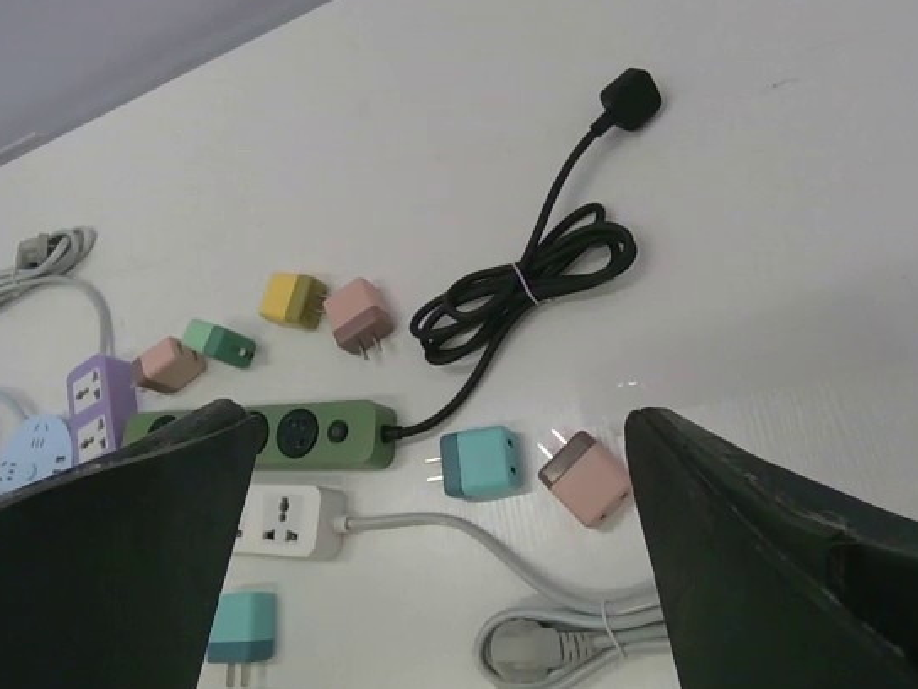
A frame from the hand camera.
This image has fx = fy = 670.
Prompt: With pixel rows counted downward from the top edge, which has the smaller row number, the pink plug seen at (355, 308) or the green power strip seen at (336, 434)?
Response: the pink plug

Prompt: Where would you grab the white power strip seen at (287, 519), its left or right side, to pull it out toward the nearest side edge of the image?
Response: left

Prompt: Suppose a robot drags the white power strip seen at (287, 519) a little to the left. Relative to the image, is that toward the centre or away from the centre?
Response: away from the centre

